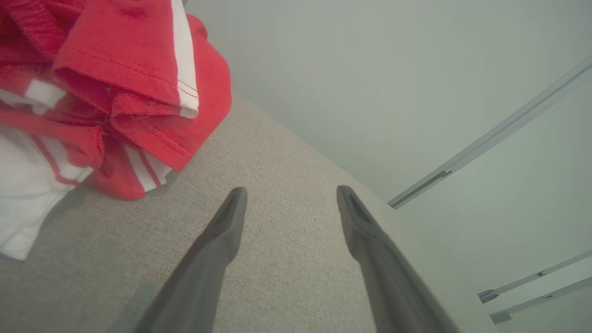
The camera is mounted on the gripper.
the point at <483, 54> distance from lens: 59.3 centimeters
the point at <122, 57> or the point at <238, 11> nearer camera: the point at <122, 57>
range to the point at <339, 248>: 29.2 centimeters
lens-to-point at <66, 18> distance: 12.7 centimeters
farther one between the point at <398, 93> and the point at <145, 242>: the point at <398, 93>
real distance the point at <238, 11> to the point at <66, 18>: 57.9 centimeters
